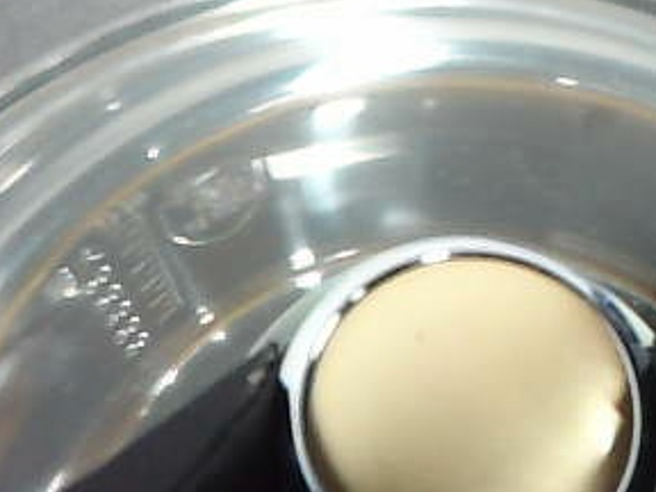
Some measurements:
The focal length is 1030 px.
The depth of the spot at pixel column 511, row 74 is 23.2 centimeters.
The estimated distance from the spot at pixel column 101, row 381 to the spot at pixel column 324, row 356 is 12.3 centimeters.
Measured in 3D, the distance from the spot at pixel column 561, row 124 to the spot at pixel column 335, row 443 is 14.0 centimeters.
For the spot at pixel column 561, row 124 versus the spot at pixel column 595, row 320, the deeper object is the spot at pixel column 561, row 124.
The spot at pixel column 556, row 408 sits 11.4 centimeters from the camera.
